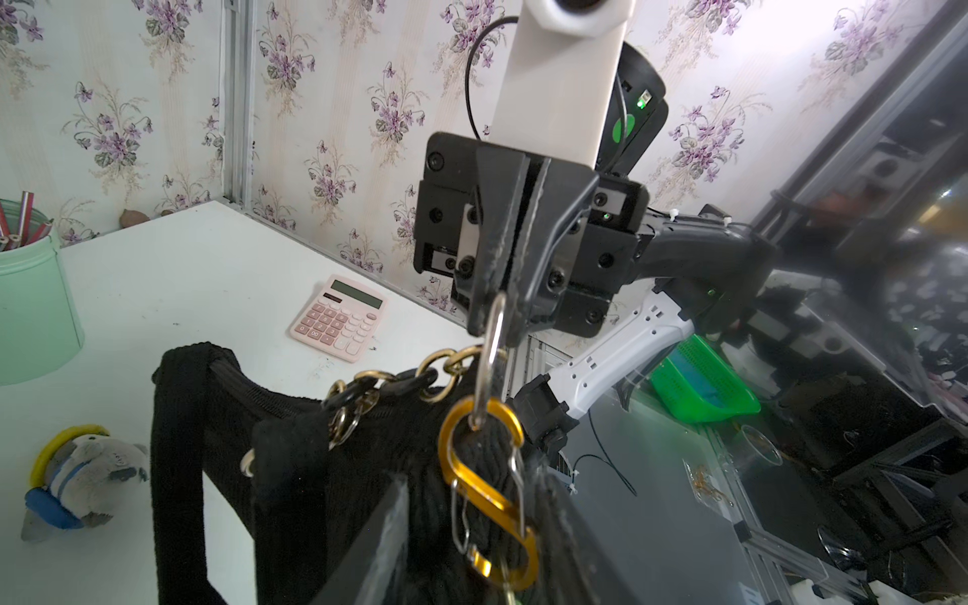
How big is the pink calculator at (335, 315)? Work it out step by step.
Real span: about 12.2 cm
Edge pixels: (309, 302), (373, 333)
Apparent span = sqrt((373 - 309)^2 + (333 - 302)^2) = 71 px
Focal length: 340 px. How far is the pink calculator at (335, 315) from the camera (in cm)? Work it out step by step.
Depth = focal length * real span / apparent span = 340 * 12.2 / 71 = 58.4 cm
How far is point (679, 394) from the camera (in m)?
0.78
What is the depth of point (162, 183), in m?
0.65
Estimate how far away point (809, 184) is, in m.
0.55
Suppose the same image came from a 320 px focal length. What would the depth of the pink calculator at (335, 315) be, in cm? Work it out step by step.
Depth = focal length * real span / apparent span = 320 * 12.2 / 71 = 55.0 cm
